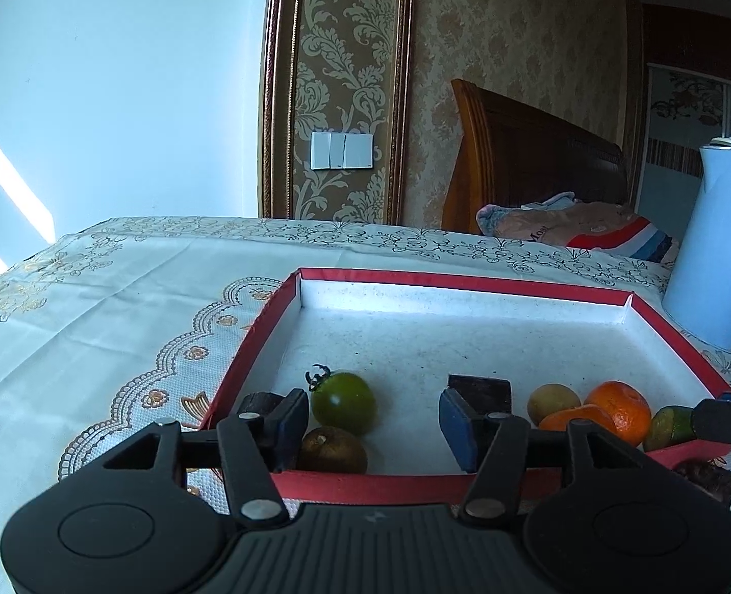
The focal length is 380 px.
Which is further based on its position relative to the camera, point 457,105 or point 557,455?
point 457,105

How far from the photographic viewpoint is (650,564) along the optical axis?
1.41 inches

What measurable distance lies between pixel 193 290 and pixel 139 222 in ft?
1.131

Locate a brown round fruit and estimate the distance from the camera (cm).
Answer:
(334,451), 14.9 cm

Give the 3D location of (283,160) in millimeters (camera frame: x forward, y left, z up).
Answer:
(791, 180, 300)

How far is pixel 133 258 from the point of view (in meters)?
0.407

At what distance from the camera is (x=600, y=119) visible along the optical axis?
1796mm

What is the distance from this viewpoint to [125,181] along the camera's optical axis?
66.8 cm

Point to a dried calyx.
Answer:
[317,379]

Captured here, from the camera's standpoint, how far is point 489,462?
0.075m

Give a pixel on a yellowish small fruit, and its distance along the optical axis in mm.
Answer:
[553,401], 180 mm

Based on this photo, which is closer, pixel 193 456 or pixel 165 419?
pixel 193 456

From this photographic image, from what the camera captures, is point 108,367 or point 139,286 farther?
point 139,286

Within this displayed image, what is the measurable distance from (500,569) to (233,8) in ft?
3.040

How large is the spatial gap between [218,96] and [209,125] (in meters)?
0.067

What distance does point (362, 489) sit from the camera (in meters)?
0.134

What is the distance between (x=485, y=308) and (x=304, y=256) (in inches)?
8.40

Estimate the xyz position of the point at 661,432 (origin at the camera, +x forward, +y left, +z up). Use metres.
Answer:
(0.155, -0.165, -0.075)

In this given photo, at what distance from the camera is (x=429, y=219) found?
119.7 centimetres

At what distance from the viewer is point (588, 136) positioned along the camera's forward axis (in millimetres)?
1631

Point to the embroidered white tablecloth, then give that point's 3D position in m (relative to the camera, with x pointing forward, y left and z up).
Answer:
(98, 313), at (0.281, 0.239, -0.013)
